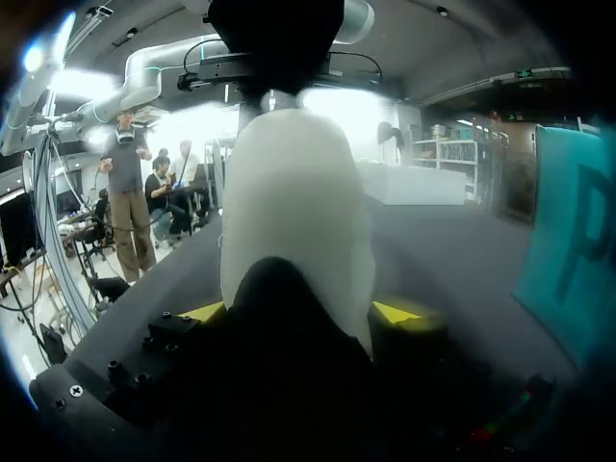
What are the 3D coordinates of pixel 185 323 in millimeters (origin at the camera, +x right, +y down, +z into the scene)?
(-49, 38, 69)

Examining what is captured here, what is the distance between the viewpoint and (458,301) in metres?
0.124

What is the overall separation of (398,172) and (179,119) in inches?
201.87

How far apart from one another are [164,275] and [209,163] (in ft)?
6.895

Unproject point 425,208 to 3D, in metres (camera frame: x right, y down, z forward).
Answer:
(0.302, -0.061, 0.426)

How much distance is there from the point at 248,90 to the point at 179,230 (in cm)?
289.9

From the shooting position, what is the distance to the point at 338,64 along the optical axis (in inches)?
125.33

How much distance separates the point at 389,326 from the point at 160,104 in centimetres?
563.9

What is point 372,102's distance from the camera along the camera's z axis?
3.874 meters

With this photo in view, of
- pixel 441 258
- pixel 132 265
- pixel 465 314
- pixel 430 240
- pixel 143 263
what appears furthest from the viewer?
pixel 143 263

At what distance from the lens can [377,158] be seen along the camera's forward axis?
434.3cm

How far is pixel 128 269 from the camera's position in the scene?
1.341m

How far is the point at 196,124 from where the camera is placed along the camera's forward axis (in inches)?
142.60

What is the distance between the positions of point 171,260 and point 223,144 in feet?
6.242

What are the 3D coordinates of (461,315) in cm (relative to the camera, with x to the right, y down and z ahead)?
(12.1, 6.2, 10.9)

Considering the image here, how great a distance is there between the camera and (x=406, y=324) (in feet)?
0.233

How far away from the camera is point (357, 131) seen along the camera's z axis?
415.1 cm

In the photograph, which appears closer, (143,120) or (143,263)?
(143,263)

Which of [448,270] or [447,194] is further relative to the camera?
[447,194]

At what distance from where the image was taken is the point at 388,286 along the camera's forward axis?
0.530 feet

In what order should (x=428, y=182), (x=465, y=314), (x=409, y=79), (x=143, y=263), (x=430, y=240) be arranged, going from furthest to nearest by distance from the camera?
(x=409, y=79) → (x=143, y=263) → (x=428, y=182) → (x=430, y=240) → (x=465, y=314)

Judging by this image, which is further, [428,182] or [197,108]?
[197,108]

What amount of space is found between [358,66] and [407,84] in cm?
127.4
